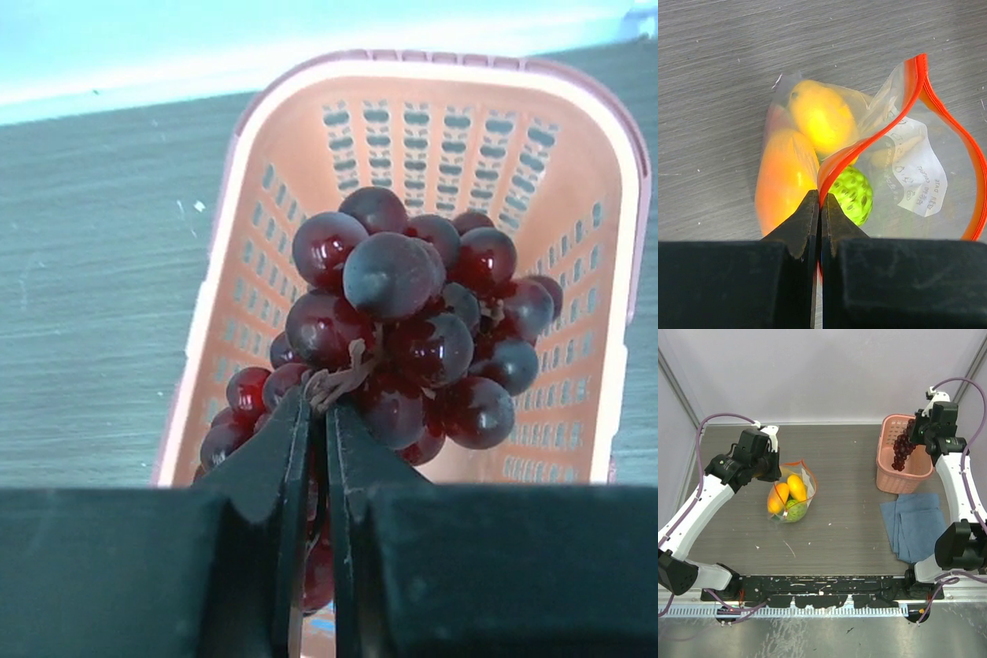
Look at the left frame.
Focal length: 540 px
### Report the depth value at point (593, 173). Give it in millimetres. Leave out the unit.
267

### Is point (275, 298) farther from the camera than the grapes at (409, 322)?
Yep

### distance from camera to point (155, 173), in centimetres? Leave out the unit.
47.7

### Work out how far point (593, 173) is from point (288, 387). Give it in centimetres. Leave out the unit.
21.4

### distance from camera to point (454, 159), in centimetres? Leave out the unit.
32.7

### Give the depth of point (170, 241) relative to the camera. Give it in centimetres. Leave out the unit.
46.1

